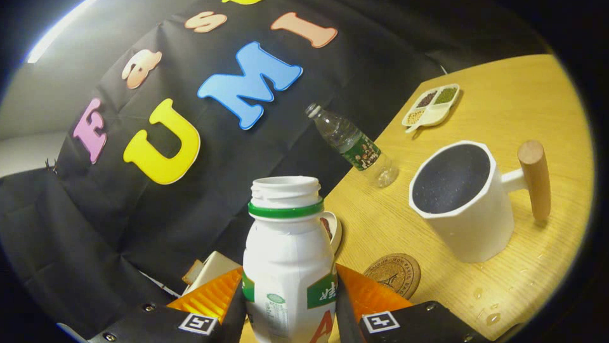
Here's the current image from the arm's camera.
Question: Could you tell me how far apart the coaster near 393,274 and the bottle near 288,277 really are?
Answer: I'd say 15.7 centimetres.

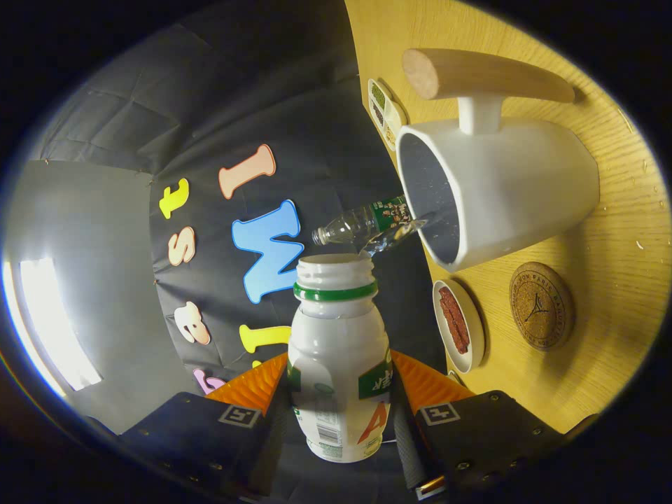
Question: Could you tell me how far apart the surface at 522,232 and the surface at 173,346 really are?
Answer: I'd say 145.2 centimetres.

